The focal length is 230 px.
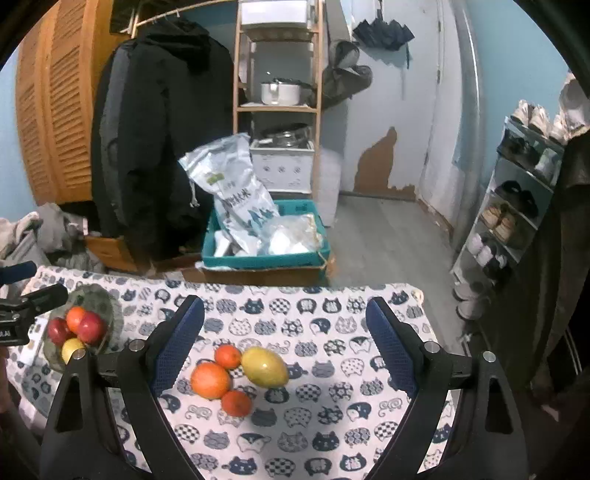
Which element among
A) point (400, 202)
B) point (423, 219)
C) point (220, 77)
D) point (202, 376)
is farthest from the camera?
point (400, 202)

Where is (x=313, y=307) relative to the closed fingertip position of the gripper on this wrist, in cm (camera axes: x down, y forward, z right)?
(9.8, 30.2, 5.4)

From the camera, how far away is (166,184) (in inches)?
25.59

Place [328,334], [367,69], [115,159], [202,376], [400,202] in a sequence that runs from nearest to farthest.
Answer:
[202,376] < [328,334] < [115,159] < [367,69] < [400,202]

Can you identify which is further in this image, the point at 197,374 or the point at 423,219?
the point at 423,219

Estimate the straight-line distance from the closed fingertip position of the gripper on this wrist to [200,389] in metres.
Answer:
0.264

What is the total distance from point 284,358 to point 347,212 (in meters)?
1.286

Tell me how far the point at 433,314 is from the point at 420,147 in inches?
49.59

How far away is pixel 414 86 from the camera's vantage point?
45.39 inches

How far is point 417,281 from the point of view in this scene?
3.256 ft

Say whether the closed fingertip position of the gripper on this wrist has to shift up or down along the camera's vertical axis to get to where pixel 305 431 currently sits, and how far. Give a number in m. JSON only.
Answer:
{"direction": "down", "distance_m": 0.252}

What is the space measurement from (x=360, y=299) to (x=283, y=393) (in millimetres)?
242

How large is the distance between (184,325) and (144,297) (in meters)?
0.432

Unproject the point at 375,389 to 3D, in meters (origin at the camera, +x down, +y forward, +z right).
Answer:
(0.253, 0.299, 0.152)

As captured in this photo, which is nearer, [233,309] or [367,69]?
[233,309]

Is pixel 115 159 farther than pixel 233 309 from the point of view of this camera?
Yes

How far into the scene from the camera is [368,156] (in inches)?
59.69

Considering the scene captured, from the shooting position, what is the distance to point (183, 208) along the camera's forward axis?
0.692 metres

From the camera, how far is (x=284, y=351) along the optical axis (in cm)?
37.4

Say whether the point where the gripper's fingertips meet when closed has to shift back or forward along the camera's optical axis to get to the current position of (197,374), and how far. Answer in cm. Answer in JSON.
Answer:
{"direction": "forward", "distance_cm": 15.2}

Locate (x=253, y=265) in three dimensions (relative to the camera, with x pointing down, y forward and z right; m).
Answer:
(0.069, 0.598, -0.085)

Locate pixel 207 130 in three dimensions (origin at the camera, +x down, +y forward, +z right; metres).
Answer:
(-0.342, 0.630, -0.245)

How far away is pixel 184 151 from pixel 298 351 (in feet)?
1.966

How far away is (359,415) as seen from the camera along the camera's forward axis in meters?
0.266

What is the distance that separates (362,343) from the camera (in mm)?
378

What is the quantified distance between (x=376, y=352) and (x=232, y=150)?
2.070ft

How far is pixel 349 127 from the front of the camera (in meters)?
1.396
